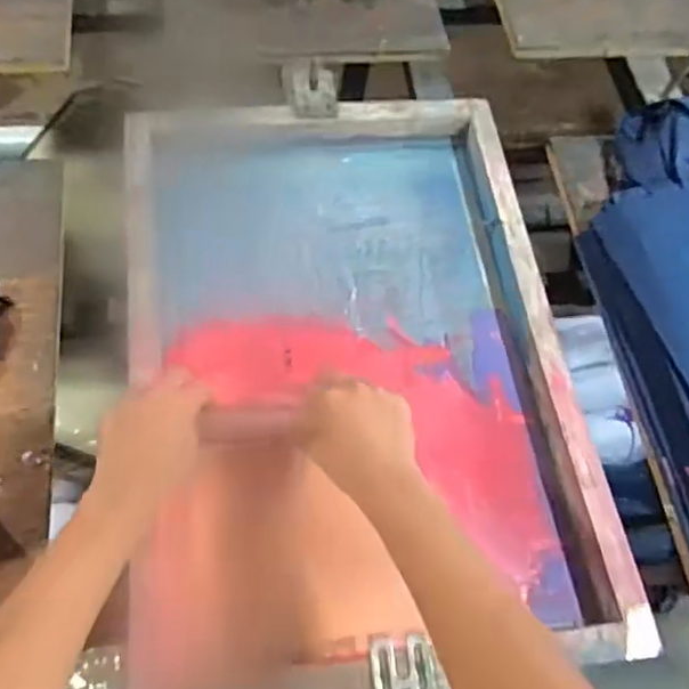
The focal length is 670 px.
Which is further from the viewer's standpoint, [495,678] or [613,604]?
[613,604]

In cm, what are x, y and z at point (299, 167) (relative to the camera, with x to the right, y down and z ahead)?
(-5.7, -21.9, 83.4)

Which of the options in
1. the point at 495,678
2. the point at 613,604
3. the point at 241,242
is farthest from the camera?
the point at 241,242

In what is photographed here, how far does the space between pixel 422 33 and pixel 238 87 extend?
0.928 ft

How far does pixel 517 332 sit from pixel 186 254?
15.04 inches

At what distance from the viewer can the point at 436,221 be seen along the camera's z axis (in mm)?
829

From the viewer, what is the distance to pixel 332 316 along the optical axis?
0.755 meters

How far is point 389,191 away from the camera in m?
0.841

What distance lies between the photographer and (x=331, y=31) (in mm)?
984

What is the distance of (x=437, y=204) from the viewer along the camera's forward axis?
0.842m

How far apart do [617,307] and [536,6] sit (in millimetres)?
515

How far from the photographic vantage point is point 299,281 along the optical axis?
30.51 inches

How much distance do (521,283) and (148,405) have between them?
437 millimetres

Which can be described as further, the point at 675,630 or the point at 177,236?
the point at 675,630

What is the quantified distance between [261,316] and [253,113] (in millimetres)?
276

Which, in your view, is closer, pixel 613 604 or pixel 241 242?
pixel 613 604

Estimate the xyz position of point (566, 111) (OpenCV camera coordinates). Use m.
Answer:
(0.719, -0.759, 2.257)

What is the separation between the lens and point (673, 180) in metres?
0.841

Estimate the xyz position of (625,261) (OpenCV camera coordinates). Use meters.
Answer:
(0.331, -0.097, 0.820)

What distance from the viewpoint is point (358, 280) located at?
0.780m

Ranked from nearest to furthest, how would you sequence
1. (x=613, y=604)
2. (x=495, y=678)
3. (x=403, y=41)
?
1. (x=495, y=678)
2. (x=613, y=604)
3. (x=403, y=41)

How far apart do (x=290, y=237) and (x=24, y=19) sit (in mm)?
527

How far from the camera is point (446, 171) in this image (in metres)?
0.873
